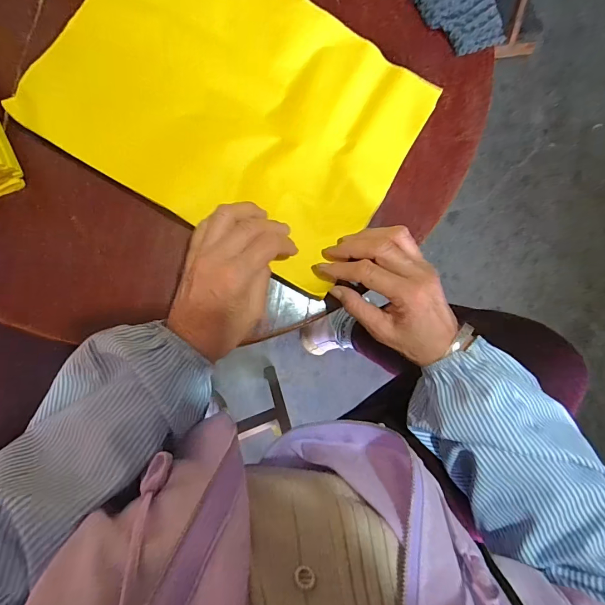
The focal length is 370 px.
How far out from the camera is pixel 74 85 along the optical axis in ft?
1.107

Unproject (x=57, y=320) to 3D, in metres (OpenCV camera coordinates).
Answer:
(-0.241, 0.017, 0.358)

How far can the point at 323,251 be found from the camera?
14.95 inches

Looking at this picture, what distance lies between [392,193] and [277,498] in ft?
1.077

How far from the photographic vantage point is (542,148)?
1.067 m

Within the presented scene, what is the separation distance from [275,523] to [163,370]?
13.1 centimetres

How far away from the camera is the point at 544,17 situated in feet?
3.497

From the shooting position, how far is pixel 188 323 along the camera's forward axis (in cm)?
30.6

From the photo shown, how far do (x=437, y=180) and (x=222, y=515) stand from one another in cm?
38.3

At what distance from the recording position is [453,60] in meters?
0.431

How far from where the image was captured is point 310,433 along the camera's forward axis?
1.066 ft

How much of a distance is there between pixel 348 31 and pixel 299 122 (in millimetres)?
112

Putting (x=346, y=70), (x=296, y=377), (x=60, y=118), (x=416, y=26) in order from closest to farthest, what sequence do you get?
(x=60, y=118), (x=346, y=70), (x=416, y=26), (x=296, y=377)

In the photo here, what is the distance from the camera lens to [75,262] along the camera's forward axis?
0.363 meters

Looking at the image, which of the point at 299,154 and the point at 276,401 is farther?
the point at 276,401

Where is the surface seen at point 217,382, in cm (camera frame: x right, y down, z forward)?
(-19.1, 17.4, 84.0)

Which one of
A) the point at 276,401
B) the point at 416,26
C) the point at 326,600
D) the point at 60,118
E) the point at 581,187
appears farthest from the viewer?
the point at 581,187

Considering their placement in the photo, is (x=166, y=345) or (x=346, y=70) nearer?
(x=166, y=345)

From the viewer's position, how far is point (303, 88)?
0.377 meters

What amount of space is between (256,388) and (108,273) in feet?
1.867

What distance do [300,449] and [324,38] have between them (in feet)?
1.335

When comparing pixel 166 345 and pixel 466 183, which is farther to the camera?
pixel 466 183

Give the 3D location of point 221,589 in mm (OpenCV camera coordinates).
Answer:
(-38, 132, 183)
